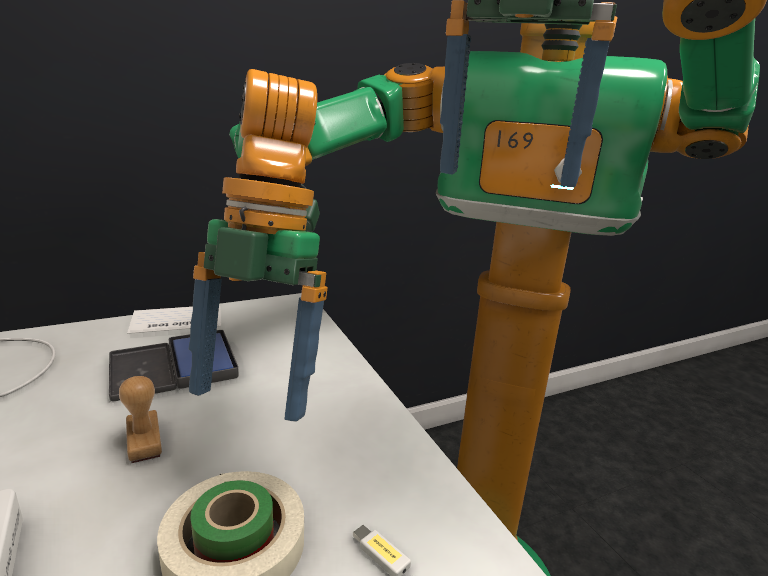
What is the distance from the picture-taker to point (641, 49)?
65.01 inches

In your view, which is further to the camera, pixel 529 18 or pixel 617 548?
pixel 617 548

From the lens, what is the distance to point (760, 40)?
1875 millimetres

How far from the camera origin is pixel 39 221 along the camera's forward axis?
1109 millimetres

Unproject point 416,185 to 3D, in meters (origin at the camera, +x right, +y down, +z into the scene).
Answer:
(0.093, -0.292, 1.478)

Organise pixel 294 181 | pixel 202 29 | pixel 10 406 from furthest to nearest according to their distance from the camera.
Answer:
1. pixel 202 29
2. pixel 10 406
3. pixel 294 181

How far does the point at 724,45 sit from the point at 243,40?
0.986 meters

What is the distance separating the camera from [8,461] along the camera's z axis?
495 millimetres

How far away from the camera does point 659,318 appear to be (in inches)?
88.37

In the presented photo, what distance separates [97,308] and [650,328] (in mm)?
2099

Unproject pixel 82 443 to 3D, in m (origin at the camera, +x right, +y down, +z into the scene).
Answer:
(-0.305, 0.157, 0.524)

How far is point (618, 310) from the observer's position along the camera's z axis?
2098 millimetres

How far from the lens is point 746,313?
100.48 inches

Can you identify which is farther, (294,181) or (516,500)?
(516,500)

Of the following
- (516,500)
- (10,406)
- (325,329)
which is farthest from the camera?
(516,500)

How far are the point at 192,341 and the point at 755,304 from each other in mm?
2914

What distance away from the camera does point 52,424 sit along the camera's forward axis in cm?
54.8

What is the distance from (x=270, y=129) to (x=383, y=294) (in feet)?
3.914

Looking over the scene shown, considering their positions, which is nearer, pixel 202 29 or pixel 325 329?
pixel 325 329

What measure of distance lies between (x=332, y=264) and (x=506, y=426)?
27.10 inches

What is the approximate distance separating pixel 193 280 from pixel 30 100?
0.499 metres

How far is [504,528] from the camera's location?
0.453m

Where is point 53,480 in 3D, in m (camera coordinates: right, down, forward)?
(-0.304, 0.177, 0.476)
